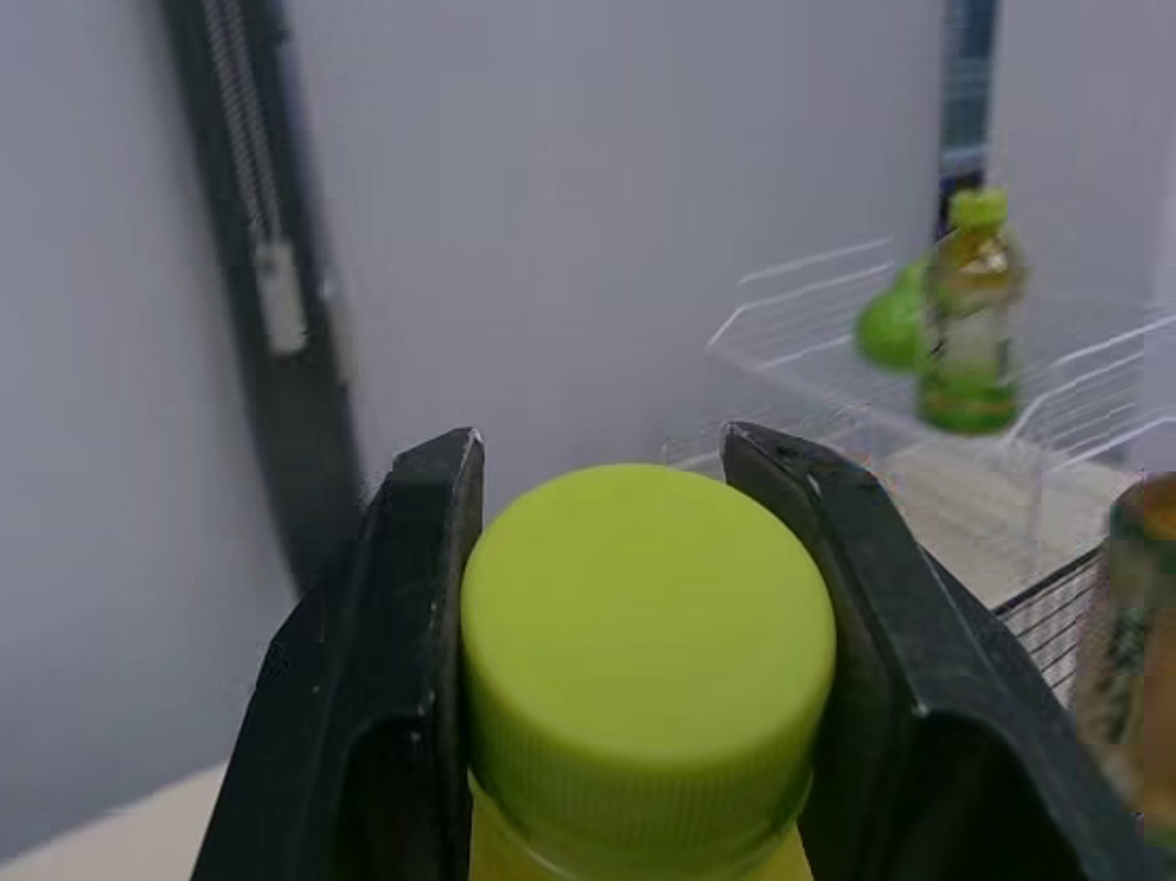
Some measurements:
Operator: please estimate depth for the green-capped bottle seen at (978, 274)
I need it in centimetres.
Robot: 52.0 centimetres.
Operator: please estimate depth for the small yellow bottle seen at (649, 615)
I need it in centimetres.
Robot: 6.8 centimetres.
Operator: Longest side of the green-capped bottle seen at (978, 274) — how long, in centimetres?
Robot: 15.8 centimetres.
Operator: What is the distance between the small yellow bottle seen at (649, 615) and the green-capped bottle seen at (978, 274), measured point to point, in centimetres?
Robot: 53.1 centimetres.
